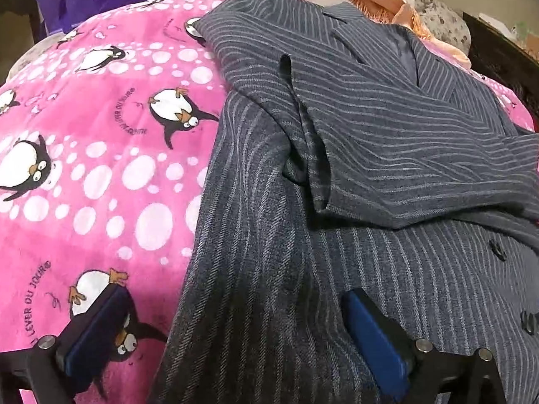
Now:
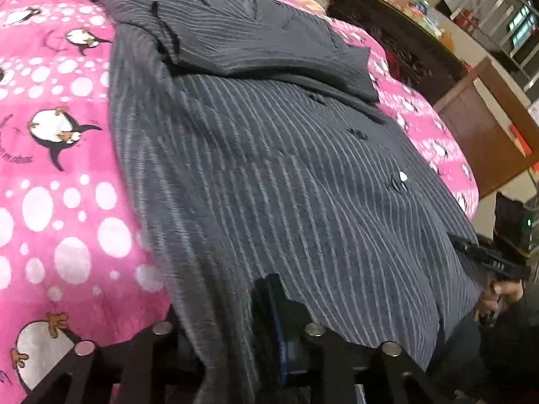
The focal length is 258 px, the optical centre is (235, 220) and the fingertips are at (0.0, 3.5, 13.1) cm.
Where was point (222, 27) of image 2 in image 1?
[387, 108]
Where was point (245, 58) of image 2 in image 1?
[429, 186]
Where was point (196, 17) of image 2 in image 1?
[349, 87]
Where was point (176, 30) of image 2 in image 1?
[321, 120]
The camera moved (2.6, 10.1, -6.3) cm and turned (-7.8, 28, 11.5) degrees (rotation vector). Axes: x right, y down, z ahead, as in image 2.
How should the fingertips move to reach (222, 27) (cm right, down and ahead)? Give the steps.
Match in image 1: (387, 108)
Lens distortion: too large to triangulate
Estimated depth ≈ 22.6 cm
Right of the camera ≈ -1.5 cm
Down from the camera ≈ -21.4 cm
From the fingertips = (right, down, depth) - fingertips = (-1.5, -21.4, 22.6) - (0.0, 3.5, 13.1) = (-1.5, -24.9, 9.5) cm
Between the fingers? no
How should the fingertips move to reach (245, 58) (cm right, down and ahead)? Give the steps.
Match in image 1: (429, 186)
Lens distortion: too large to triangulate
Estimated depth ≈ 20.4 cm
Right of the camera ≈ 0.9 cm
Down from the camera ≈ -15.0 cm
From the fingertips = (right, down, depth) - fingertips = (0.9, -15.0, 20.4) - (0.0, 3.5, 13.1) = (0.9, -18.5, 7.3) cm
Between the fingers? no
